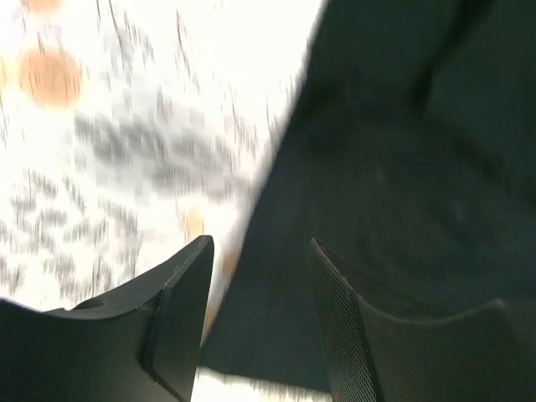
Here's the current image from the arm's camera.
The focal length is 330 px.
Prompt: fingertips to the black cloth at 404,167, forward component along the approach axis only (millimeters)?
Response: 65 mm

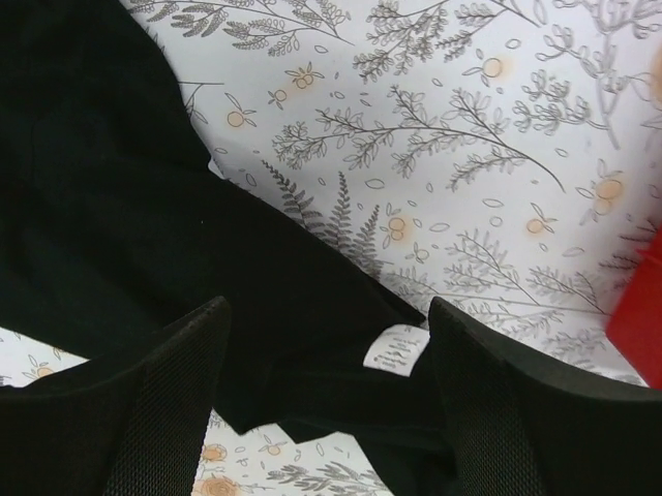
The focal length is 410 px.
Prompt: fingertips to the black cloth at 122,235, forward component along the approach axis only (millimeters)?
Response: 68 mm

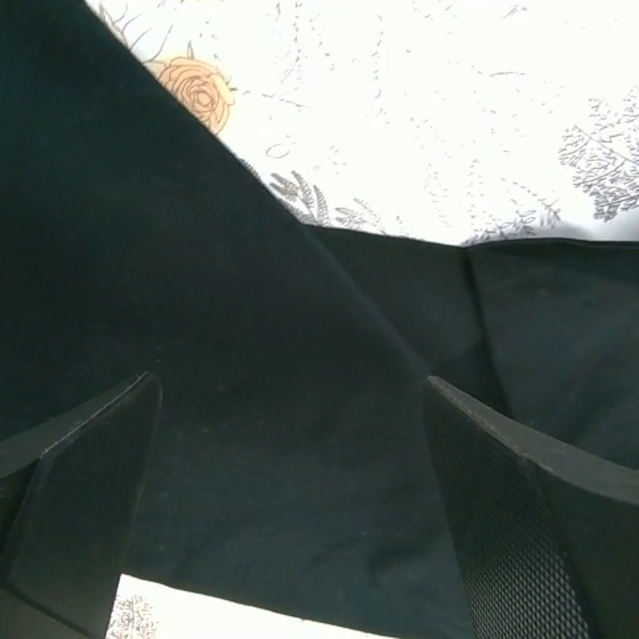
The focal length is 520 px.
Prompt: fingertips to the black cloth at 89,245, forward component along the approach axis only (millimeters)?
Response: 61 mm

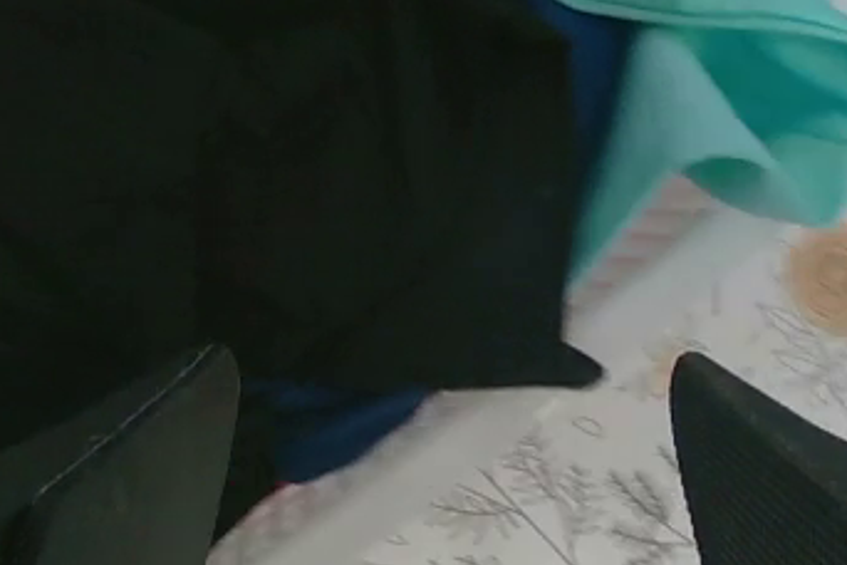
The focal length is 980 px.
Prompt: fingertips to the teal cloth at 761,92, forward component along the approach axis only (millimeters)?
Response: 105 mm

